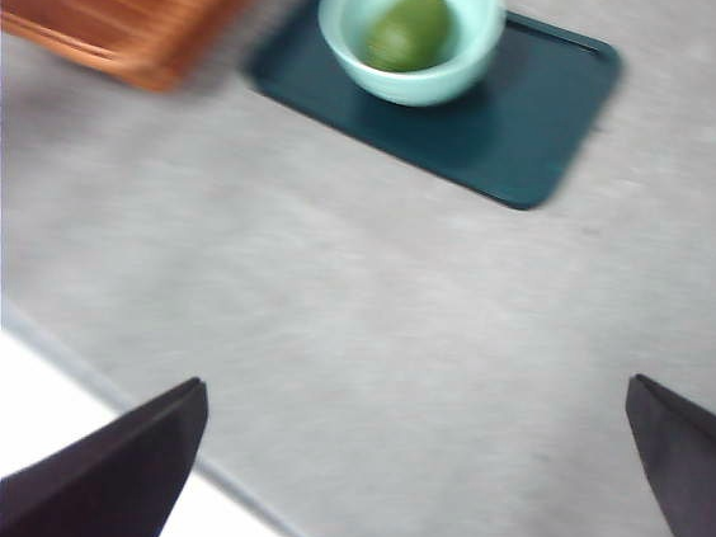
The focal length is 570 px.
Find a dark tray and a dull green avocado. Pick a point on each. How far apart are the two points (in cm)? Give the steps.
Dark tray: at (505, 139), depth ≈ 41.6 cm
Dull green avocado: at (408, 37), depth ≈ 39.4 cm
Gap across the image ≈ 9.6 cm
Depth gap = 41.6 - 39.4 = 2.2 cm
Total distance = √(gap across the image² + depth gap²) = √(9.6² + 2.2²) = 9.8 cm
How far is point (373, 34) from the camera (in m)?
0.40
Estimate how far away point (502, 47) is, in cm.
45.7
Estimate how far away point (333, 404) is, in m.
0.34
